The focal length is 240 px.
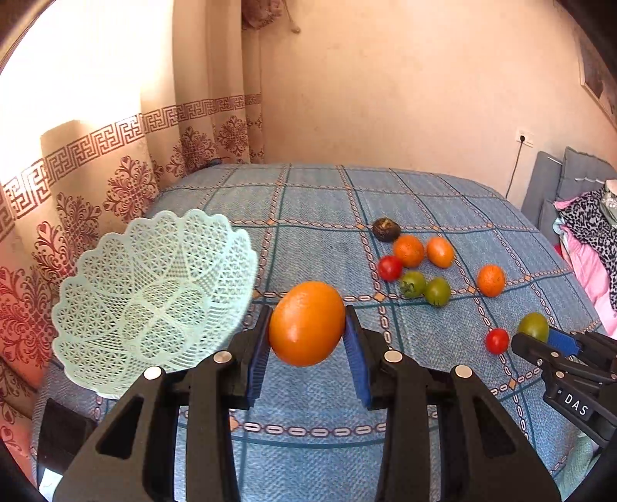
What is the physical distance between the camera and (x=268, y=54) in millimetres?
803

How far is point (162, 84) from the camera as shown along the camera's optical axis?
0.346 m

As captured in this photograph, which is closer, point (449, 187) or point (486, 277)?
point (486, 277)

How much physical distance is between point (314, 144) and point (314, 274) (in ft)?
3.264

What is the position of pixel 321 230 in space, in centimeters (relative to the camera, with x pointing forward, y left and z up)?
(32.2, -2.2, 3.1)

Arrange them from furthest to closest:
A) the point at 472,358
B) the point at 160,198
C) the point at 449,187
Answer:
the point at 449,187, the point at 160,198, the point at 472,358

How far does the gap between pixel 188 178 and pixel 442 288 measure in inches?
20.34

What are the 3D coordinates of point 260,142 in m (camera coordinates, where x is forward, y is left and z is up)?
(1.051, 0.219, 0.537)

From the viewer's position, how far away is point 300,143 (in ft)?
3.555

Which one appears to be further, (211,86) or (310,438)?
(211,86)

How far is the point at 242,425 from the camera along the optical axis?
132 millimetres

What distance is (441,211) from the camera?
14.76 inches

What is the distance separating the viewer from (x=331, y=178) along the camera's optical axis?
0.471 metres

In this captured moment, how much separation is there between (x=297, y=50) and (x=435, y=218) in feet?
3.292

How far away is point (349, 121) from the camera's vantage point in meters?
0.997

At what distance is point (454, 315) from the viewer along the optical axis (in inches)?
8.19

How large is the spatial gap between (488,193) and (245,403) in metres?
0.638
